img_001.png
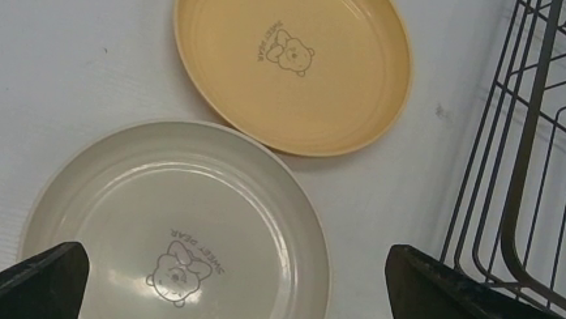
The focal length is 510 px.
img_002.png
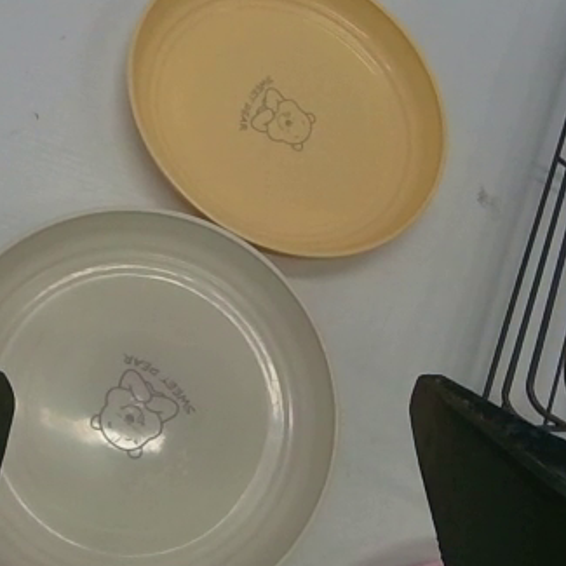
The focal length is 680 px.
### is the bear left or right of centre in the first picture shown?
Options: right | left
left

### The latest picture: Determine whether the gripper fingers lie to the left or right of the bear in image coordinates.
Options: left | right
right

